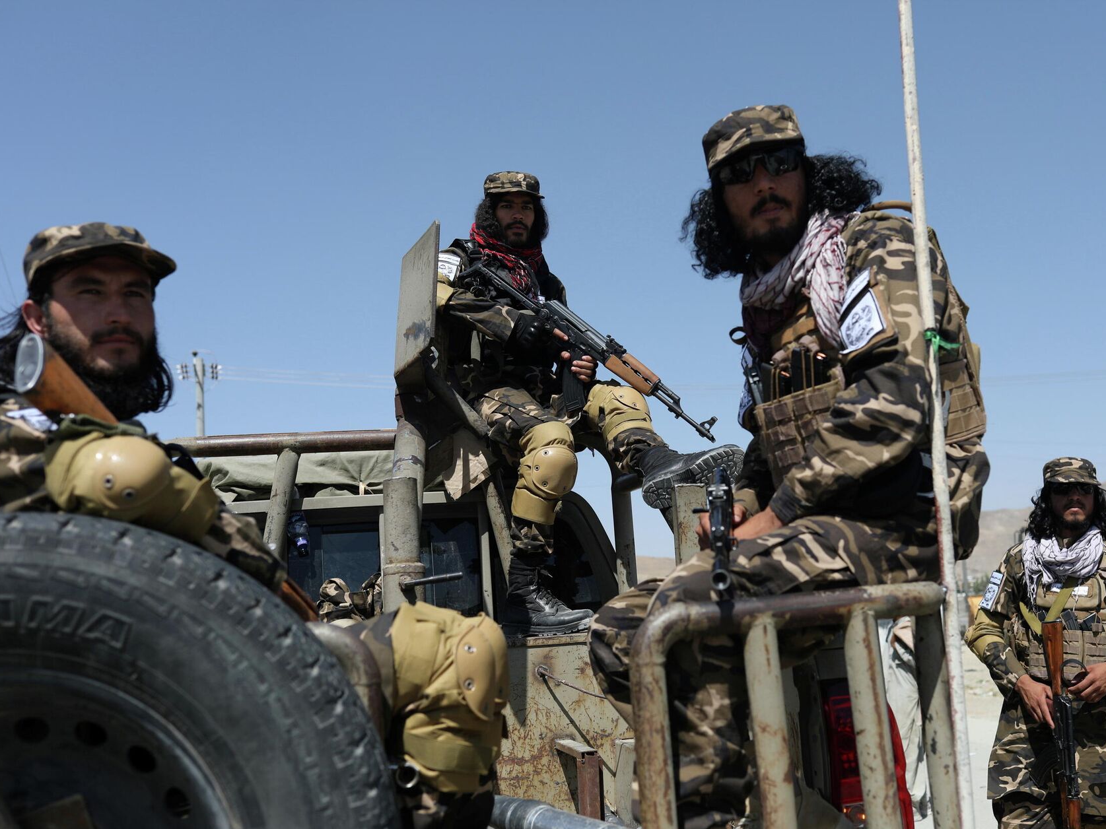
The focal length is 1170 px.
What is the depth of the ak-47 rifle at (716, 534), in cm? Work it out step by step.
Edges: (715, 469), (720, 599)
True span ≈ 24.2 cm
Span in the image = √((720 - 715)² + (599 - 469)²) = 130 px
Depth = focal length × true span / span in the image = 1170 × 24.2 / 130 = 217.8 cm
